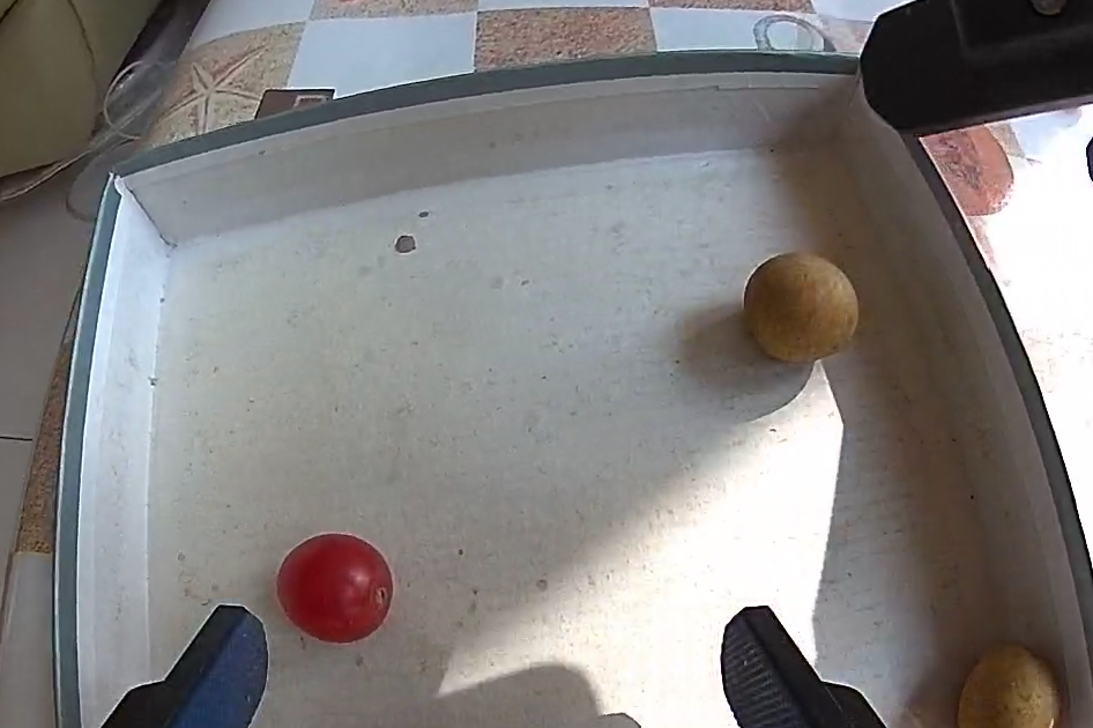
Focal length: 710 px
Set the gripper width for the red cherry tomato located at (334, 586): how wide is it, in centimetres? Just the number. 2.4
At what distance from the camera does the yellow fruit located at (796, 299) appear, in centimetres? Just the number. 14.4
Need to know the nearer one: the white tray located at (437, 320) or the red cherry tomato located at (334, 586). red cherry tomato
